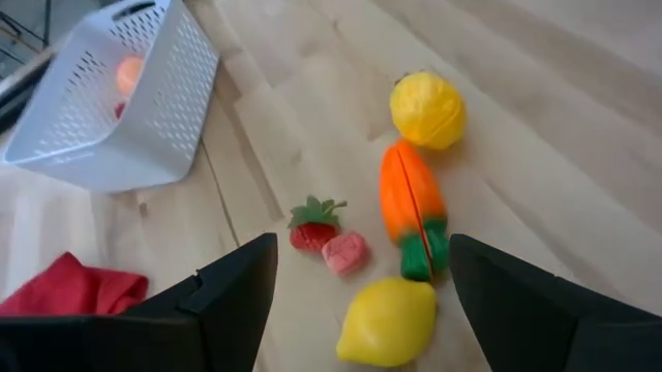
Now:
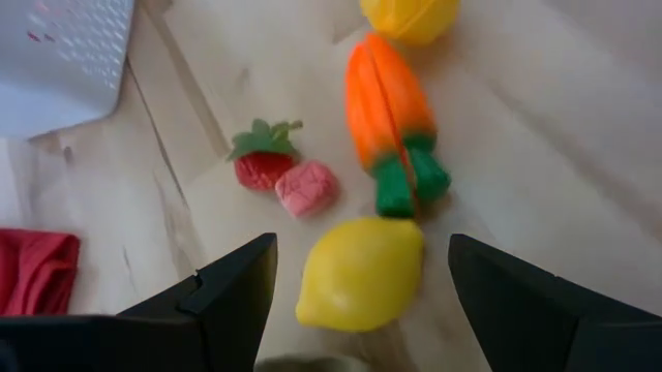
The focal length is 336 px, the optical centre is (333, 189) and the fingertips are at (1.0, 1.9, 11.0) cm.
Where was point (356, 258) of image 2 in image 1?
[386, 309]
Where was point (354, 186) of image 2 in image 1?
[383, 253]
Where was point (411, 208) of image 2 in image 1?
[428, 274]
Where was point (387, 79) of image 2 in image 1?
[412, 177]
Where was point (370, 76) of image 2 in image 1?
[400, 174]
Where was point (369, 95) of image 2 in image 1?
[399, 188]
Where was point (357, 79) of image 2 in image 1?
[389, 173]
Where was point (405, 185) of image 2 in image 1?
[424, 256]
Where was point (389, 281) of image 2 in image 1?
[410, 328]
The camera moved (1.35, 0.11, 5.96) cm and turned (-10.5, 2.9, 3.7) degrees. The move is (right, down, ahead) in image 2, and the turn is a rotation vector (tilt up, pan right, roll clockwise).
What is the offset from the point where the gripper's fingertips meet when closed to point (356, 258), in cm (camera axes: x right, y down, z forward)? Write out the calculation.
In image 1: (386, 309)
Lens distortion: small
Corrected for the turn = (386, 309) rotated by (10.5, -2.9, -3.7) degrees = (372, 240)
Shift in y = 240 − 258 = -18 px
Pixels from centre = 240 − 189 = 51 px
Depth = (focal length × move down − pixels from centre × move ahead) / shift = (336 × 0.11 − 51 × 5.96) / (-18) = (36.96 − 303.96) / (-18) = -267 / (-18) = 14.8 cm
Right of the camera = (x − centre x) × depth / focal length = (356 − 333) × 14.8 / 336 = 1.0 cm
Down from the camera = (y − centre y) × depth / focal length = (258 − 189) × 14.8 / 336 = 3.0 cm
Offset = (right, down, depth) − fingertips = (1.0, 3.0, 14.8) − (1.0, 1.9, 11.0) = (0.0, 1.1, 3.8) cm
If I closed now, would that point be between the fingertips? no
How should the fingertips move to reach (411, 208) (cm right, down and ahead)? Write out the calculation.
In image 1: (428, 274)
Lens distortion: small
Corrected for the turn = (428, 274) rotated by (10.5, -2.9, -3.7) degrees = (411, 205)
Shift in y = 205 − 208 = -3 px, too small to triangulate
Depth by eye ≈ 14.9 cm
Right of the camera = (x − centre x) × depth / focal length = (411 − 333) × 14.9 / 336 = 3.5 cm
Down from the camera = (y − centre y) × depth / focal length = (208 − 189) × 14.9 / 336 = 0.8 cm
Offset = (right, down, depth) − fingertips = (3.5, 0.8, 14.9) − (1.0, 1.9, 11.0) = (2.5, -1.1, 3.9) cm
If I closed now, would that point be between the fingertips? no
